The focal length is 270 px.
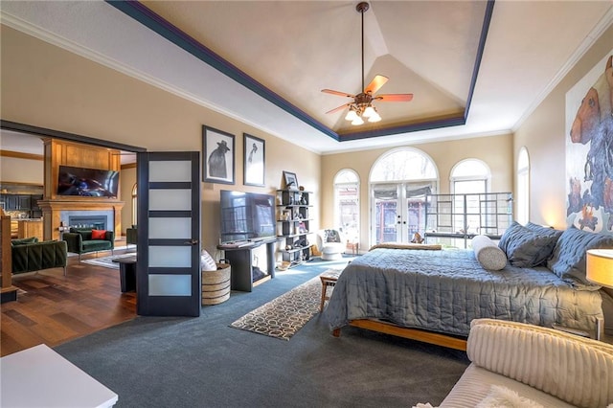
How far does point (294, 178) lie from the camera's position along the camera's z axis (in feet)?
20.9

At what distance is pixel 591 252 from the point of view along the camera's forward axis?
1526 mm

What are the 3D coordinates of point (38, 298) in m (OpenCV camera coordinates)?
(-3.93, 1.38, 3.90)

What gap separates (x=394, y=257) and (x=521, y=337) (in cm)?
179

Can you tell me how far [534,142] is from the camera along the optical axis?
13.4 feet

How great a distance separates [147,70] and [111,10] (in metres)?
1.02

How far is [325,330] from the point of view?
9.50 feet

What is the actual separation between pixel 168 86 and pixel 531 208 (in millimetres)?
5811

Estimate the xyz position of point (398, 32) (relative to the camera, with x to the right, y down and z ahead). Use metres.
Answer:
(1.27, -2.37, 3.65)

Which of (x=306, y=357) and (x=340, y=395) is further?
(x=306, y=357)

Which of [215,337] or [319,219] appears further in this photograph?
[319,219]

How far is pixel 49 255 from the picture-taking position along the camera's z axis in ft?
16.2

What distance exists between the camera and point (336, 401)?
6.11ft

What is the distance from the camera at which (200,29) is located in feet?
9.32

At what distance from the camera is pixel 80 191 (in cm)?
667

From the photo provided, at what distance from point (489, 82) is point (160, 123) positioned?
14.7 ft

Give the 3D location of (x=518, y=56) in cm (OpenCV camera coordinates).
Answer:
(232, -162, 290)

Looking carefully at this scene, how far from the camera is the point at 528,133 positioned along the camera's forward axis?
446 centimetres

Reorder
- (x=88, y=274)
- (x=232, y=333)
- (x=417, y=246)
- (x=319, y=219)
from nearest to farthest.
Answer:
(x=232, y=333) < (x=417, y=246) < (x=88, y=274) < (x=319, y=219)

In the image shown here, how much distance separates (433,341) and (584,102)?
2736mm

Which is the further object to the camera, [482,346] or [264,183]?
[264,183]

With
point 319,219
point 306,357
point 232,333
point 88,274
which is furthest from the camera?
point 319,219

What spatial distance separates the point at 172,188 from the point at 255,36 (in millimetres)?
2138
